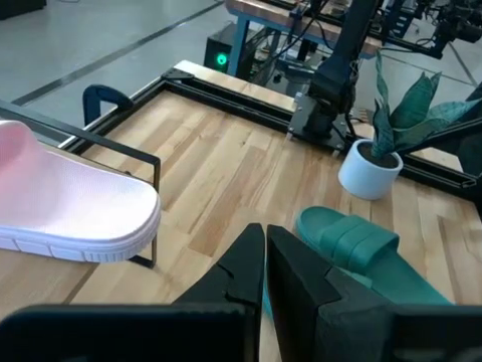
### Does a forward move of 10 inches take the gripper's fingertips past the sage green slide located at <352, 241>?
Nope.

### Relative to the pink slide located at <9, 196>, is the sage green slide located at <352, 241> on the left or the right in the image?
right

### does moving the sage green slide located at <352, 241> to the pink slide located at <9, 196> mean bringing it closer to the camera or farther from the camera?
closer

